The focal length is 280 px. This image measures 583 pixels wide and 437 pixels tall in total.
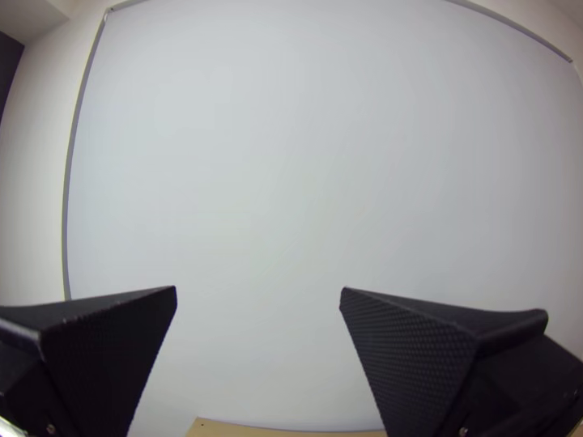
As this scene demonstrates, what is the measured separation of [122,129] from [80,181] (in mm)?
192

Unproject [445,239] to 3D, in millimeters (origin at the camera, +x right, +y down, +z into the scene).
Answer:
(353, 47, 567)

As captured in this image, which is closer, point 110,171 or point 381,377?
point 381,377

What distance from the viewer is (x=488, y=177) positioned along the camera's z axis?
57.1 cm

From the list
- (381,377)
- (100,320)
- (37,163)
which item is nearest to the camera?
(100,320)

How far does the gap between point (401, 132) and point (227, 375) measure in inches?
26.83

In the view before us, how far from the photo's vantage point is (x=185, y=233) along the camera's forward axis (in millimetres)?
585

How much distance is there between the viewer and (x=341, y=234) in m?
0.574

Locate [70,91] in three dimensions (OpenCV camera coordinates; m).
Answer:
(-0.723, -0.440, 0.642)

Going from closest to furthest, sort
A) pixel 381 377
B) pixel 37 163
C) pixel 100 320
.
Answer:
pixel 100 320
pixel 381 377
pixel 37 163

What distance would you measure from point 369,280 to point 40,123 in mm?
1150

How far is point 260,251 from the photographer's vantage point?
577mm

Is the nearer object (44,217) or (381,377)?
(381,377)

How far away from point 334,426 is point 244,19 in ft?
3.554

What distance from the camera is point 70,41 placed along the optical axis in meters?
0.657

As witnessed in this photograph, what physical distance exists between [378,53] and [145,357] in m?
0.745

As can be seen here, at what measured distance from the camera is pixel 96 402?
45mm

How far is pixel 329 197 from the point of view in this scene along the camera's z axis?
0.579 metres

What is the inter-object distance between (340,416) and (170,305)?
65.6 cm

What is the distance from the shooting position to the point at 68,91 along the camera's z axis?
643mm

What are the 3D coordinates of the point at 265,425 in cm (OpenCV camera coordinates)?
(-4.6, 50.8, 54.7)

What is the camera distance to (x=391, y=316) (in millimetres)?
73

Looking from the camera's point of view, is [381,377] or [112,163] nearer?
[381,377]
